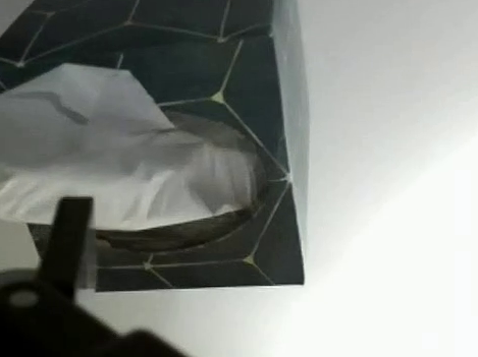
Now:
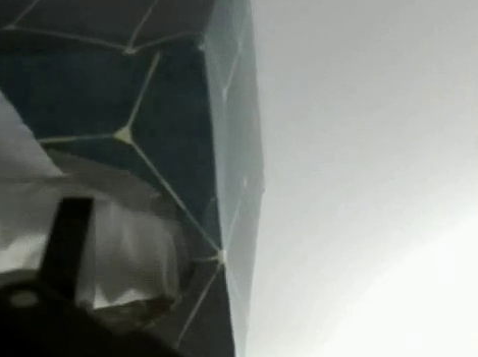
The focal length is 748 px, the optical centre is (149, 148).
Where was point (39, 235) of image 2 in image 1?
[168, 170]
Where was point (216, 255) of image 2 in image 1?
[285, 177]
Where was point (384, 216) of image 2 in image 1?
[409, 136]
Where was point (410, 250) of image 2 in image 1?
[431, 162]
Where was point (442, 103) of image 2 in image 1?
[454, 43]
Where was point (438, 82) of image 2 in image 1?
[450, 27]
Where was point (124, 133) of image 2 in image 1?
[218, 96]
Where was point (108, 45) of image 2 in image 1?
[205, 36]
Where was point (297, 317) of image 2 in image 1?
[340, 221]
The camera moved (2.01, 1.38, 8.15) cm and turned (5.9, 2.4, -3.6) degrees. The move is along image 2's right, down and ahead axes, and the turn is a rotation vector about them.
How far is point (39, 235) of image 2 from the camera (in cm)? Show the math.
Match in image 1: (168, 170)
Lens distortion: small
Corrected for the turn = (168, 170) rotated by (-5.9, -2.4, 3.6) degrees = (133, 248)
Shift in x = 133 - 39 = 94 px
Pixels from centre = 133 - 149 = -16 px
Depth = (focal length * move right - pixels from centre * move ahead) / shift = (748 * 2.01 - (-16) * 8.15) / 94 = (1503.48 - (-130.4)) / 94 = 1633.88 / 94 = 17.4 cm
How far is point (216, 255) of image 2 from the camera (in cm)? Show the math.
Match in image 1: (285, 177)
Lens distortion: small
Corrected for the turn = (285, 177) rotated by (-5.9, -2.4, 3.6) degrees = (250, 262)
Shift in x = 250 - 216 = 34 px
Pixels from centre = 250 - 149 = 101 px
Depth = (focal length * move right - pixels from centre * move ahead) / shift = (748 * 2.01 - 101 * 8.15) / 34 = (1503.48 - 823.15) / 34 = 680.33 / 34 = 20.0 cm
